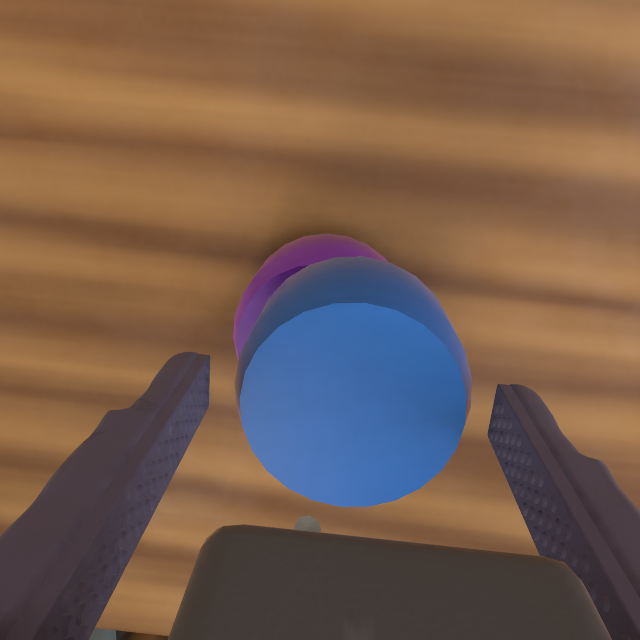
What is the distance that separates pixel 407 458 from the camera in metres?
0.160

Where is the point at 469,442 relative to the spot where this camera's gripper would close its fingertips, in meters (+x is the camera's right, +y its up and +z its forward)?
(0.062, -0.036, 0.108)

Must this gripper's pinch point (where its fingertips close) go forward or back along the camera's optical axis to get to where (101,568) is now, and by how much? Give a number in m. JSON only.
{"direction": "back", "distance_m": 0.072}

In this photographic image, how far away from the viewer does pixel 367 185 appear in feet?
0.790

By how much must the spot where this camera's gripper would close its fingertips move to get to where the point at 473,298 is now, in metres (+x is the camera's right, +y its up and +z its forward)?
(0.058, 0.031, 0.086)

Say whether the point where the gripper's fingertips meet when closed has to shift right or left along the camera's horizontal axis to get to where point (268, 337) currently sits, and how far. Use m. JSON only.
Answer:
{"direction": "left", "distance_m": 0.022}

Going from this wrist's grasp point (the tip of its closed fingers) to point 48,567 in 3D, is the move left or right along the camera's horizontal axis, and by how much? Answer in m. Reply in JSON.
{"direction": "left", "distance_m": 0.048}

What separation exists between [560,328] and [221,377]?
0.507 feet

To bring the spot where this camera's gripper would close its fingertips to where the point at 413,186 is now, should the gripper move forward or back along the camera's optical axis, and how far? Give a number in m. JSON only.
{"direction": "forward", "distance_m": 0.073}

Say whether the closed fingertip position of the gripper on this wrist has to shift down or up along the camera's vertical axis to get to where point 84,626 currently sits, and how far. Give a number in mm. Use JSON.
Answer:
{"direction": "down", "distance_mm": 26}

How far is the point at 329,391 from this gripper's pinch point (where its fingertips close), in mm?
14

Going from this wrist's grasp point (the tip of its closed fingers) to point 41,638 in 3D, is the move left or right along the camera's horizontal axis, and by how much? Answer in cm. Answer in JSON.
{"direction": "left", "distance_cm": 4.5}

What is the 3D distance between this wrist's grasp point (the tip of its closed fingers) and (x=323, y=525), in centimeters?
15.2

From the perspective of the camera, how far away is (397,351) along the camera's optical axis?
5.93 inches

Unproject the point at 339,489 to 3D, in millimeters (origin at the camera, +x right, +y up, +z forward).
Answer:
(6, -48, 165)

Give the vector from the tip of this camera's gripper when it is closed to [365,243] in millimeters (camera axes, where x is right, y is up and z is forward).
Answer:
(11, 54, 81)

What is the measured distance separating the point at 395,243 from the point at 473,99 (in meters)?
0.064

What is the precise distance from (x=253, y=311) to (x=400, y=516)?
147 mm

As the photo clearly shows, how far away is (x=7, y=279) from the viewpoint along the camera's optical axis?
262mm

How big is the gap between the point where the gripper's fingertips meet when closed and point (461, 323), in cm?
10.7
